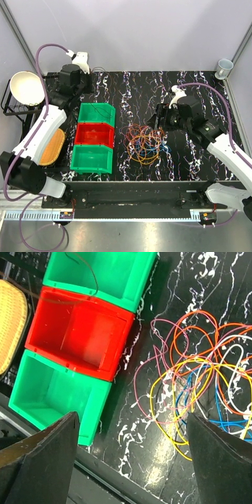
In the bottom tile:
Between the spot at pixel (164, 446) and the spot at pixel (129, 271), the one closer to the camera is the spot at pixel (164, 446).
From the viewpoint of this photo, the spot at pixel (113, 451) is 44.1 cm away.
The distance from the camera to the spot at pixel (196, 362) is 36.8 cm.
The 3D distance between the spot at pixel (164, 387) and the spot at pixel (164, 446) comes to 9.5 cm.
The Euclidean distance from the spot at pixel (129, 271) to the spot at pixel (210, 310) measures 17.5 cm.
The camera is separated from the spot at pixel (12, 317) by 56.7 cm.
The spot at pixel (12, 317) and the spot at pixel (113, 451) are 37.8 cm apart.
